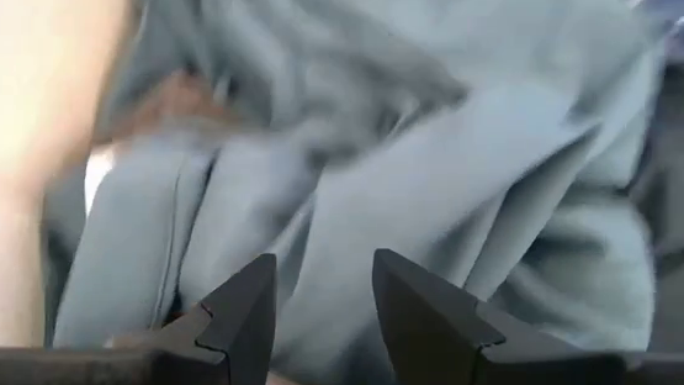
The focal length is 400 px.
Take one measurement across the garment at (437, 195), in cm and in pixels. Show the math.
Physical size ≈ 22.3 cm
Opposite edges: (98, 188), (627, 200)
Size in the image = √((627 - 98)² + (200 - 188)²) = 529 px
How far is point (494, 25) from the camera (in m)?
0.171
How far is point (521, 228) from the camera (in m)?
0.148
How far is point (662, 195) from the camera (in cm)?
17.8
